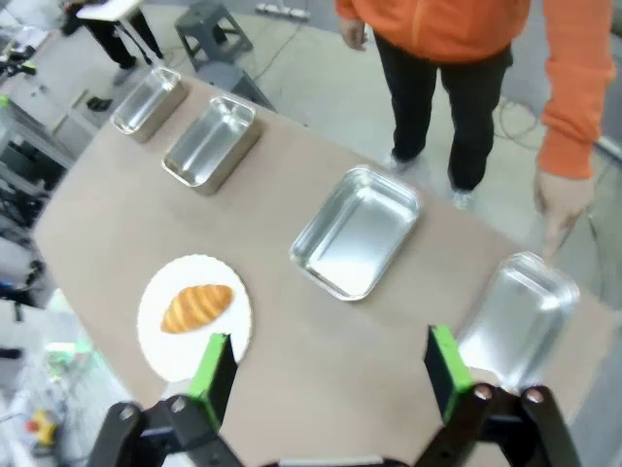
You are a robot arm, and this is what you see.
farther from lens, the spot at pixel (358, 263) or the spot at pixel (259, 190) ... the spot at pixel (259, 190)
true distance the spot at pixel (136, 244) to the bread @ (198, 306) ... 23 cm
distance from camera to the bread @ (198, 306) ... 52 cm
